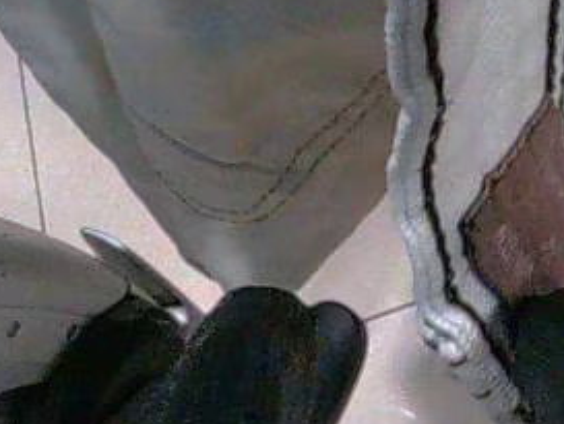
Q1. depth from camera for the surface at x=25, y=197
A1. ~0.847 meters

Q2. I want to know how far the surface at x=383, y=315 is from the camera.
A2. ~0.697 meters

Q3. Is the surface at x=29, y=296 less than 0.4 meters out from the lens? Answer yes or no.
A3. yes

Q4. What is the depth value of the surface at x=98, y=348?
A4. ~0.352 meters

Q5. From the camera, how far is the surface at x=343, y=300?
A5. ~0.710 meters

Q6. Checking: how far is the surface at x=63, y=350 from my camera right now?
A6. ~0.344 meters

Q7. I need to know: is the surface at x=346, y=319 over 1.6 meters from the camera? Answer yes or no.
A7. no

